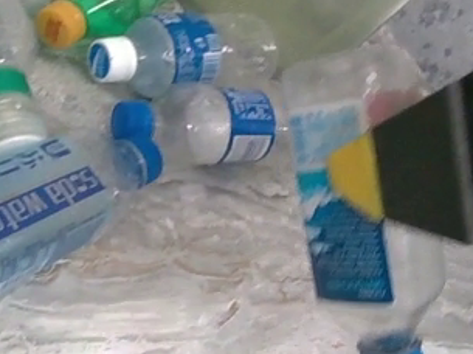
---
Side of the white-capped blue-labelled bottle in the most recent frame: left.
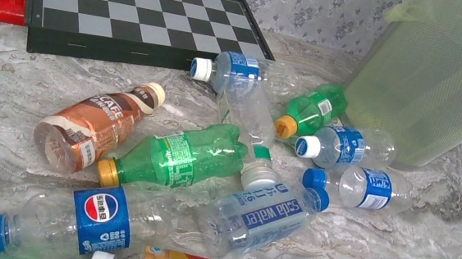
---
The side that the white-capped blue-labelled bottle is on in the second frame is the right.
